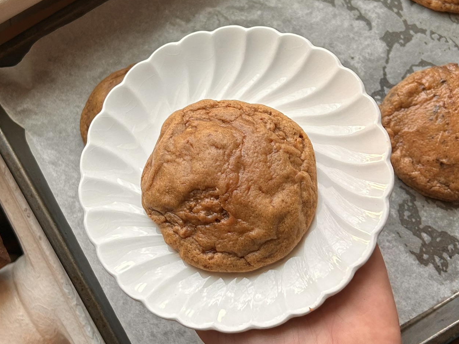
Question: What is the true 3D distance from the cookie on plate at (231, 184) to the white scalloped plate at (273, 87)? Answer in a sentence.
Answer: My estimate is 7.2 centimetres.

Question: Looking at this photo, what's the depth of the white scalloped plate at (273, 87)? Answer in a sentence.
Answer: The camera is 39.4 centimetres from the white scalloped plate at (273, 87).

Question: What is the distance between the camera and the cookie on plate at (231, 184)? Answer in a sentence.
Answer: That's 35.3 centimetres.

